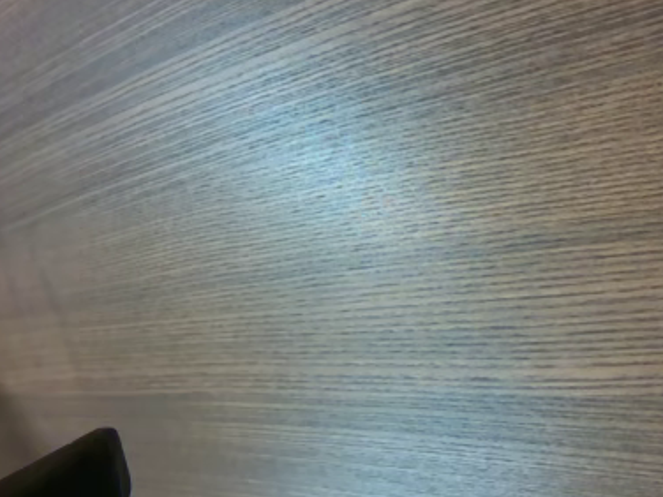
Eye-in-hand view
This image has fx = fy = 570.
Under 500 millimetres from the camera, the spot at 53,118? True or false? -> true
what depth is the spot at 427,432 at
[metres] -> 0.220 metres
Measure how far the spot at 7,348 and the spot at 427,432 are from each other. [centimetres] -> 29.1 centimetres
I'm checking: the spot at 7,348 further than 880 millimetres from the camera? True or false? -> false
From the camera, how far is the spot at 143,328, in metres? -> 0.305 metres
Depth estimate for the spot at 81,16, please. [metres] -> 0.279 metres
